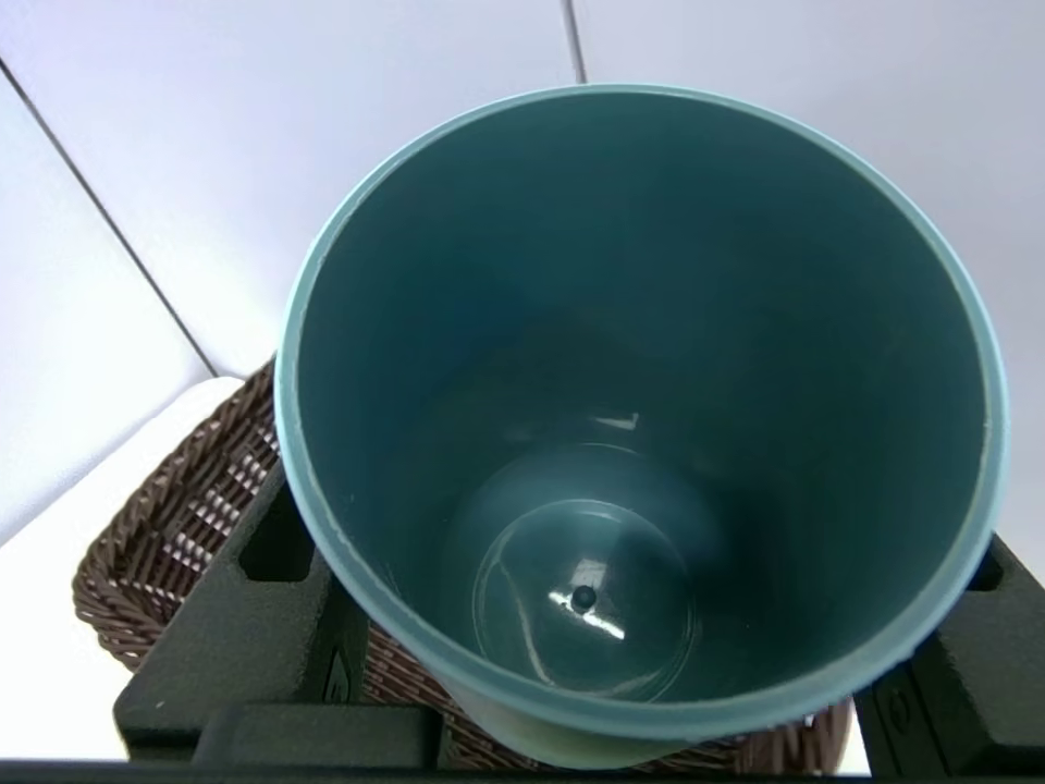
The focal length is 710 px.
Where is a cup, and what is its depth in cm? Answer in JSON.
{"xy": [632, 326], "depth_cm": 12.7}
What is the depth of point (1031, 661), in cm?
7.1
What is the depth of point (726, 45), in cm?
20.3
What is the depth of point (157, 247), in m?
0.486
